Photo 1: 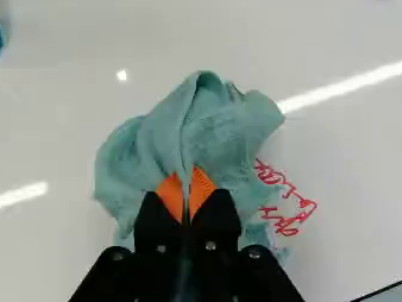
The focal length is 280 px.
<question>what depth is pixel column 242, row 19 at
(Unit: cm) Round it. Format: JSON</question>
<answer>{"value_cm": 38}</answer>
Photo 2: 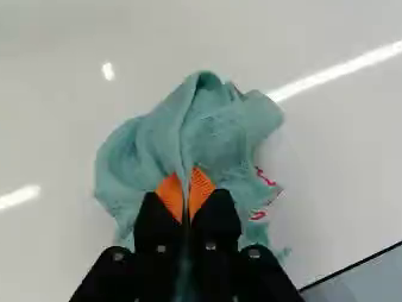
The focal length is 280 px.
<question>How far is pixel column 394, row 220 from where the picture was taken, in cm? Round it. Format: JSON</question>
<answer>{"value_cm": 27}</answer>
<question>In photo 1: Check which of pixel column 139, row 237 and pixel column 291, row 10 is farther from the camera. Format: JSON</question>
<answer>{"value": "pixel column 291, row 10"}</answer>
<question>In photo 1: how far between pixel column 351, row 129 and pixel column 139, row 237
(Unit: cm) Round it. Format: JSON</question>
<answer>{"value_cm": 27}</answer>
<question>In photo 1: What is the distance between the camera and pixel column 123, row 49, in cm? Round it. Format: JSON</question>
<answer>{"value_cm": 38}</answer>
